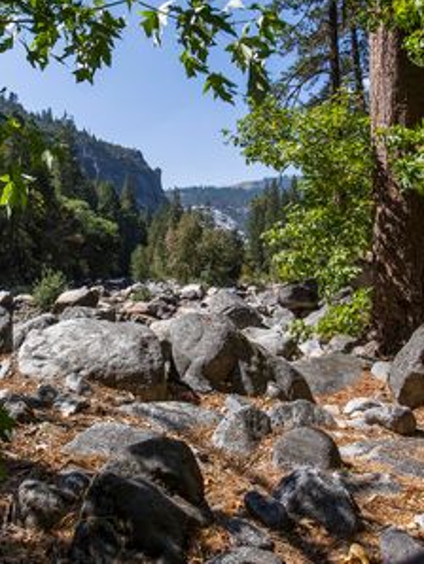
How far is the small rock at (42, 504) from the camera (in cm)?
289.6
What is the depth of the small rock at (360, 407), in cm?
565.2
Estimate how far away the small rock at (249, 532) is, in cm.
288.1
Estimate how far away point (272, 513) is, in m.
3.111
